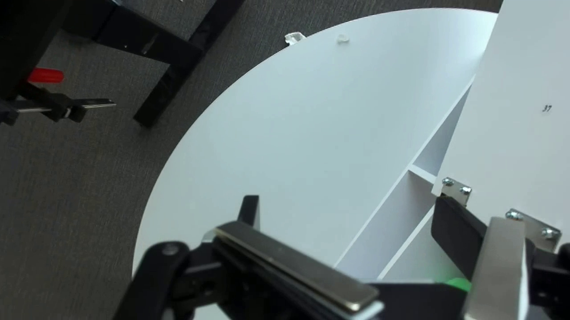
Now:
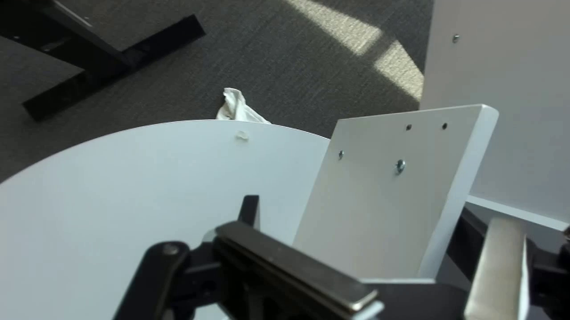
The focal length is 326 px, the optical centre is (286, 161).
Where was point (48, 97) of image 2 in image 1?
[149, 104]
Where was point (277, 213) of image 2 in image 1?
[400, 99]
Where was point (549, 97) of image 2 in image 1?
out of view
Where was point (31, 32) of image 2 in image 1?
[132, 37]
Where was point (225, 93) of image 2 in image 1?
[287, 40]
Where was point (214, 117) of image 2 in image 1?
hidden
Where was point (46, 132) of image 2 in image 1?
[158, 135]
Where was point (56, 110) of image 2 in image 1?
[159, 113]
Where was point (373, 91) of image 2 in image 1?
out of view
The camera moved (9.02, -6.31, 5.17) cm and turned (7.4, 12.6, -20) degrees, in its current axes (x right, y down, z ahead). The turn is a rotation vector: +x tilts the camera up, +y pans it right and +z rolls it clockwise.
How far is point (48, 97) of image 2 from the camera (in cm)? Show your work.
In image 1: (149, 104)
Lens distortion: small
Corrected for the turn = (149, 104) rotated by (-7.4, -12.6, 20) degrees = (85, 81)
Shift in x = 85 - 48 = 37 px
Pixels from centre = 85 - 286 = -201 px
Depth = (focal length * move right - pixels from centre * move ahead) / shift = (326 * 9.02 - (-201) * 5.17) / 37 = (2940.52 - (-1039.17)) / 37 = 3979.69 / 37 = 107.6 cm
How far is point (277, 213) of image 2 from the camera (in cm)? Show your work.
In image 1: (400, 99)
Lens distortion: small
Corrected for the turn = (400, 99) rotated by (-7.4, -12.6, 20) degrees = (331, 171)
Shift in x = 331 - 277 = 54 px
Pixels from centre = 331 - 286 = 45 px
Depth = (focal length * move right - pixels from centre * move ahead) / shift = (326 * 9.02 - 45 * 5.17) / 54 = (2940.52 - 232.65) / 54 = 2707.87 / 54 = 50.1 cm
